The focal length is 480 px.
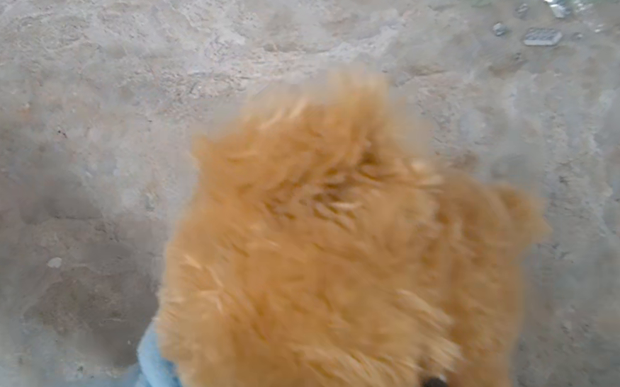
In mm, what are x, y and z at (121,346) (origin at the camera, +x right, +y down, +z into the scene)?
(-105, 80, 248)

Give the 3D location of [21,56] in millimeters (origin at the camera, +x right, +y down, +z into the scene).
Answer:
(-215, -96, 322)

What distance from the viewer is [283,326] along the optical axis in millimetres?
111

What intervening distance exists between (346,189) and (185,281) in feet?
0.145

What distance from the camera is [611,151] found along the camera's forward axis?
28.2cm

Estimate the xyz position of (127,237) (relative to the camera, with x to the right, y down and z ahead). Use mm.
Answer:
(-110, 25, 270)

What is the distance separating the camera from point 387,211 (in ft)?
0.384

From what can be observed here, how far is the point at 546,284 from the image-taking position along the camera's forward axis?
0.847 feet

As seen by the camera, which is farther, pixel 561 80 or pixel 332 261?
pixel 561 80

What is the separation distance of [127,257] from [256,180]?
0.184 meters

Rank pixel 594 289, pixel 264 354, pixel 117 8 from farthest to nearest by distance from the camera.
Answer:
pixel 117 8
pixel 594 289
pixel 264 354

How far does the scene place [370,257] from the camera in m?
0.116

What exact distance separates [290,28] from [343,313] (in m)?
0.242

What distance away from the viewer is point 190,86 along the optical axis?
30.6cm

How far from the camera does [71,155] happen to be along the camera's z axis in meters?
0.291

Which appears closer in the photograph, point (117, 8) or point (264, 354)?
point (264, 354)

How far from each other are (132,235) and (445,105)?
0.637ft

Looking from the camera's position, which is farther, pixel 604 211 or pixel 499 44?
pixel 499 44

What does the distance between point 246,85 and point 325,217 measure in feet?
0.677

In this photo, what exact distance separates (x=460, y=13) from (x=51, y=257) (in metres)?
0.285

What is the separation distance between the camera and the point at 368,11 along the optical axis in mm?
320

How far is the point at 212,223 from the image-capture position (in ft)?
0.377

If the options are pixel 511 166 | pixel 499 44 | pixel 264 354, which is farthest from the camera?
pixel 499 44
